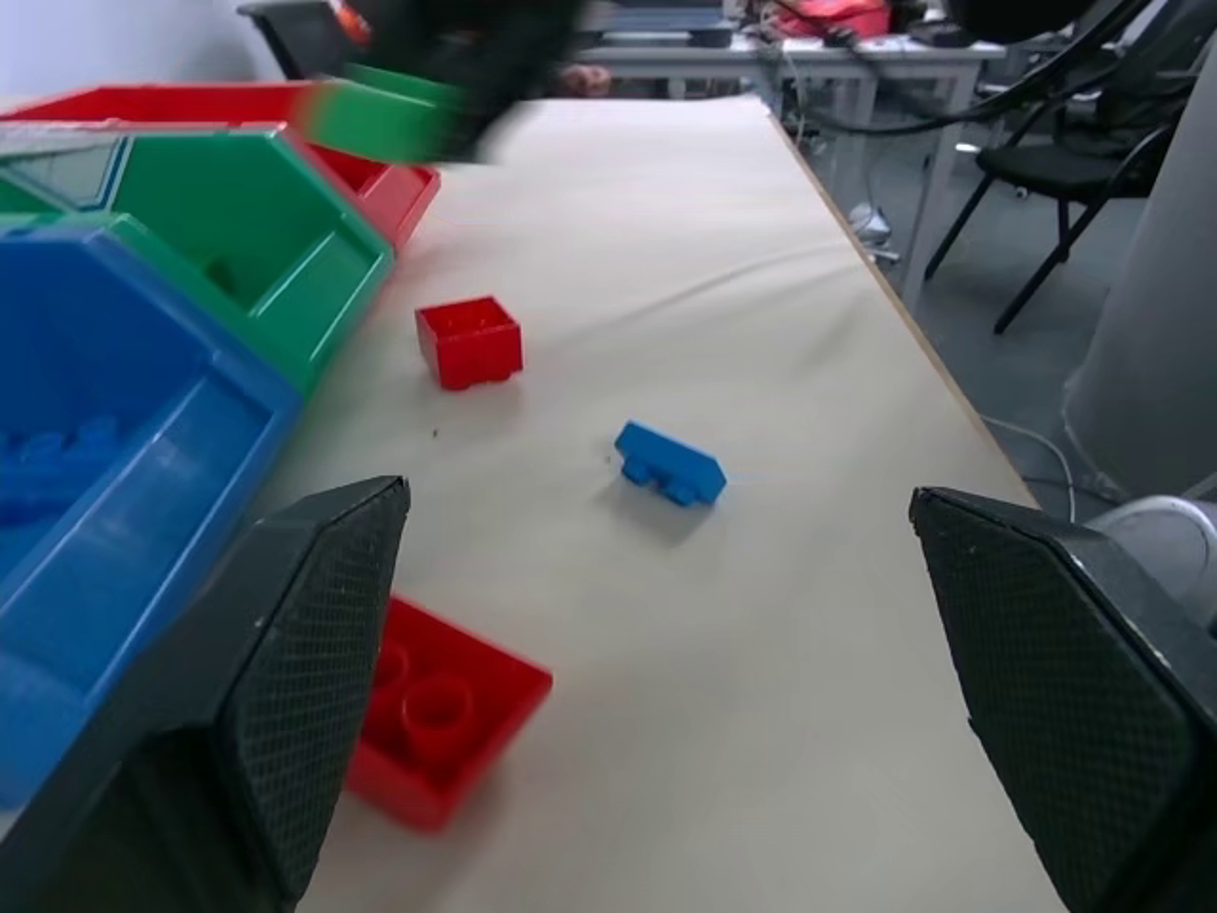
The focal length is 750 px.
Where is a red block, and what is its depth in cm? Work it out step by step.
Pixel: (453, 699)
Endpoints: (388, 810), (474, 638)
Size in the image = √((474 − 388)² + (810 − 638)²) = 192 px
True size ≈ 3.4 cm
Distance = focal length × true size ÷ size in the image = 750 × 3.4 ÷ 192 = 13.3 cm
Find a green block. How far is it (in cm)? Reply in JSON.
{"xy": [272, 293], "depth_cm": 23.3}
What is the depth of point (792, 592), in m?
0.186
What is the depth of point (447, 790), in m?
0.128
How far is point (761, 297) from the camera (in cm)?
34.2
